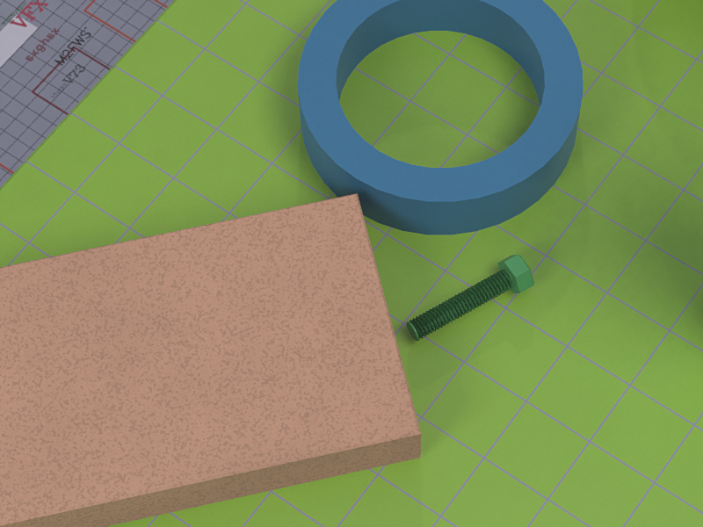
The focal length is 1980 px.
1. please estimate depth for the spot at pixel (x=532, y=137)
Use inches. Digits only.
27.9
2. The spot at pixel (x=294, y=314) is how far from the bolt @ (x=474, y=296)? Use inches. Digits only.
2.6
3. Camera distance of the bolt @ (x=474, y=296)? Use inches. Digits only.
27.4
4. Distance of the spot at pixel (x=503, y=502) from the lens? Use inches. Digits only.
26.3
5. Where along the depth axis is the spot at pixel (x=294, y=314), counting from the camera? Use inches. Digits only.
26.7
